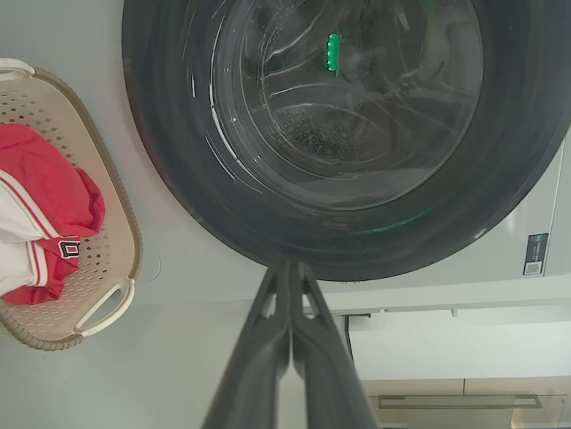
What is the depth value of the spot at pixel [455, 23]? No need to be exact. ~0.40 m
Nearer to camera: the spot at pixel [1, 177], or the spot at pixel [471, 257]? the spot at pixel [1, 177]
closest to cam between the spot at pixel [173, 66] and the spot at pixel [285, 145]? the spot at pixel [173, 66]
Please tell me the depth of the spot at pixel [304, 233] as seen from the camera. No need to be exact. ~0.49 m
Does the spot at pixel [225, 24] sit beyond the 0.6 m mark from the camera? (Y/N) N
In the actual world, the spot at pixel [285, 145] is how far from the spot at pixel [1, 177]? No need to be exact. ~0.33 m
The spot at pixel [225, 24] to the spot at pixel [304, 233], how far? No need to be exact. ~0.27 m
